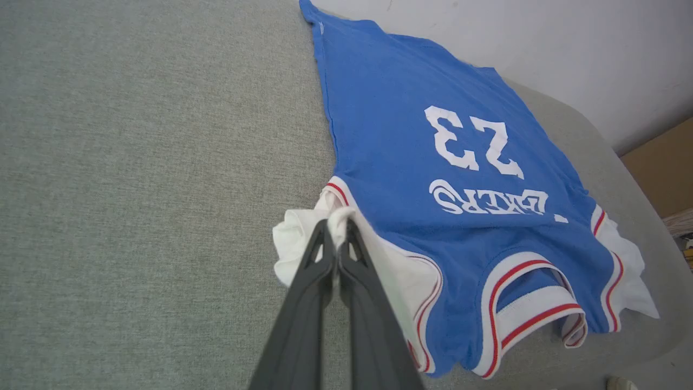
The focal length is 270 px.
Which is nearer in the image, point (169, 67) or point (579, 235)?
point (169, 67)

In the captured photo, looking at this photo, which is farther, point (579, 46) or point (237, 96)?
point (579, 46)

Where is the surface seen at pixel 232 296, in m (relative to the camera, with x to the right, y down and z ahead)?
(-0.069, 0.068, 0.165)

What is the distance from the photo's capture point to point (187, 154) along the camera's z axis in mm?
191

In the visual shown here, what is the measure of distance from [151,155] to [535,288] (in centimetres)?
32.1

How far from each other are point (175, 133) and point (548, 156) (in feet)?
1.369

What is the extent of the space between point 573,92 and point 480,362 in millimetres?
888

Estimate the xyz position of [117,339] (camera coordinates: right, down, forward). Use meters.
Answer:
(-0.118, 0.080, 0.133)

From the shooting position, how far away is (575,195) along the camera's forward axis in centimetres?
32.4

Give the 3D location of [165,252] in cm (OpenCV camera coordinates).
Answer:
(-10.9, 4.0, 16.2)

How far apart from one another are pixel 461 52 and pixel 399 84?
433 mm

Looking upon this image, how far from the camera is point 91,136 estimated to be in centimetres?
17.6

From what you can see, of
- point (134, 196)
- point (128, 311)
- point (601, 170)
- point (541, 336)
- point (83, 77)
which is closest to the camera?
point (128, 311)

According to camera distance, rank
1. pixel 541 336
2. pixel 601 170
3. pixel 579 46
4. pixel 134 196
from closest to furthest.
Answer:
pixel 134 196
pixel 541 336
pixel 601 170
pixel 579 46

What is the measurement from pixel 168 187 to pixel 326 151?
0.119m

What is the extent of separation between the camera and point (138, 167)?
0.177m

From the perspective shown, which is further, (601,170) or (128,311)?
(601,170)

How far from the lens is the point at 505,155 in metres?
0.313

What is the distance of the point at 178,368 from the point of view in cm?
13.8

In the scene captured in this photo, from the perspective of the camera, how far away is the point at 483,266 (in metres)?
0.230

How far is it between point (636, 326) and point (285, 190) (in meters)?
0.412

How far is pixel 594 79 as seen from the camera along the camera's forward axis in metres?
0.713

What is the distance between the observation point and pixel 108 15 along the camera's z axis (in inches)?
9.36
